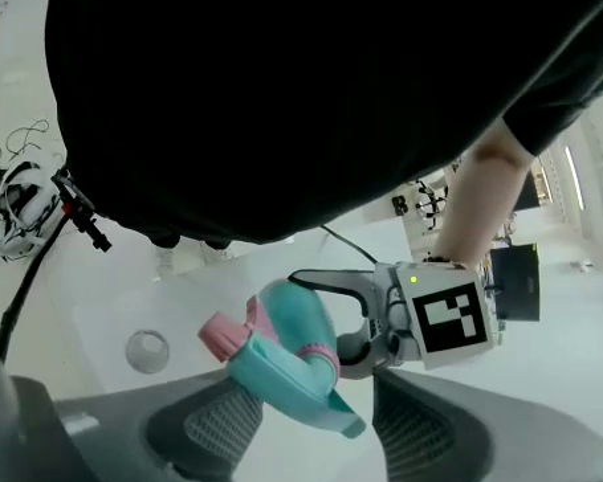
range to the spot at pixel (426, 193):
94.3 inches
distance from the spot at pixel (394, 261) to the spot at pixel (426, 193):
94.9 inches
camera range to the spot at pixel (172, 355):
9.7 inches
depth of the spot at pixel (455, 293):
5.1 inches
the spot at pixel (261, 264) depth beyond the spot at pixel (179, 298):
3.1 inches
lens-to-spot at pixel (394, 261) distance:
21.8 inches
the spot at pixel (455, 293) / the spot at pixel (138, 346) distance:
15.4 inches
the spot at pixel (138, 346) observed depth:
8.9 inches
